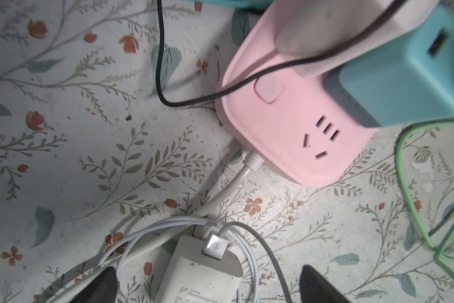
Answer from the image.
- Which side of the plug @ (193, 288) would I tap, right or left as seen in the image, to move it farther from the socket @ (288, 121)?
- right
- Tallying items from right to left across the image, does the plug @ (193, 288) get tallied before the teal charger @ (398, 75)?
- no
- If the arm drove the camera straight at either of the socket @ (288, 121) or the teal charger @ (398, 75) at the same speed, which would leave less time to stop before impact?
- the teal charger
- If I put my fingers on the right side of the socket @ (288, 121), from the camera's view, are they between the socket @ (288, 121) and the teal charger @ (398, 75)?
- yes
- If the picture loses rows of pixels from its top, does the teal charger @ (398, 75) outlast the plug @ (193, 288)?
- no
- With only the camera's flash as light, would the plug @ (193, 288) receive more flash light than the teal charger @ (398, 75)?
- no
